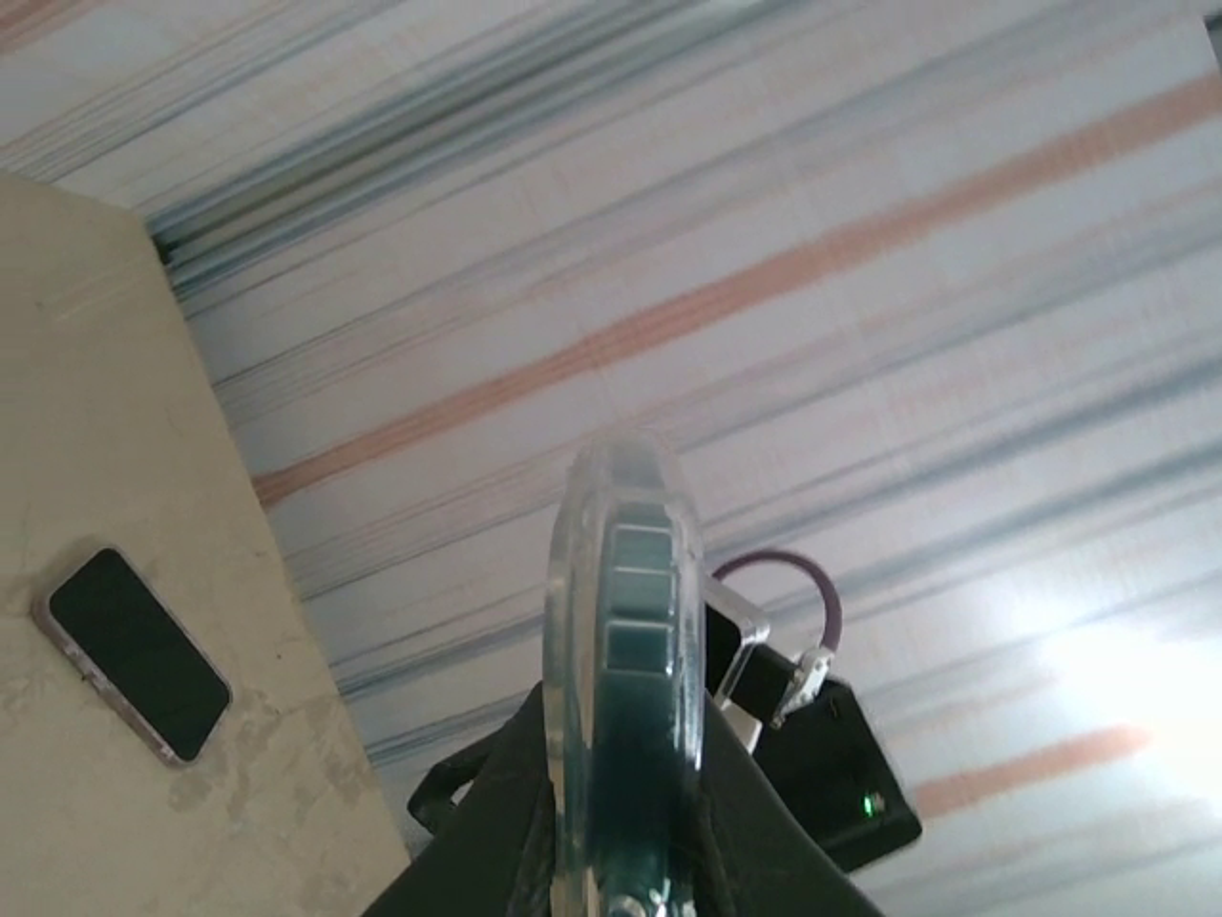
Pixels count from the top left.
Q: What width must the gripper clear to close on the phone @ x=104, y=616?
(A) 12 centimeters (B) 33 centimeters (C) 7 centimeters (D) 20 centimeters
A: (C) 7 centimeters
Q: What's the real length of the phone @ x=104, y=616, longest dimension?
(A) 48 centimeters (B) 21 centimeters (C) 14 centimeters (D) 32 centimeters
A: (C) 14 centimeters
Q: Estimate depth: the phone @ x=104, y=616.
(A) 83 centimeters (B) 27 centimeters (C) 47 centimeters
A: (C) 47 centimeters
